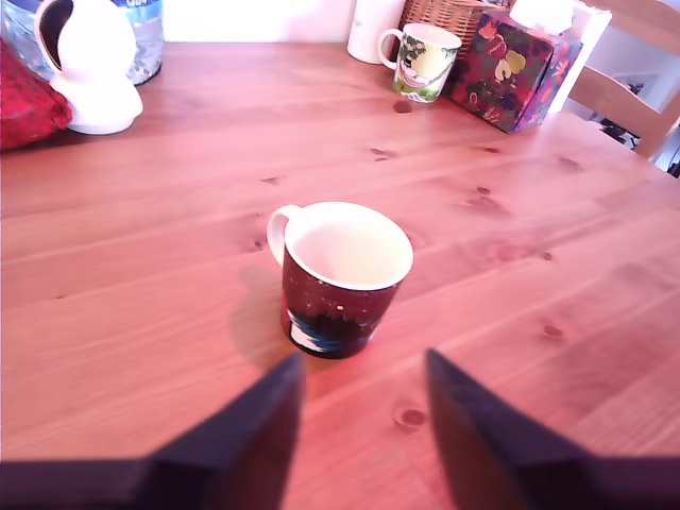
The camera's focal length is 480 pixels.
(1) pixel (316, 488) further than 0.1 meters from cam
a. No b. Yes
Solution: b.
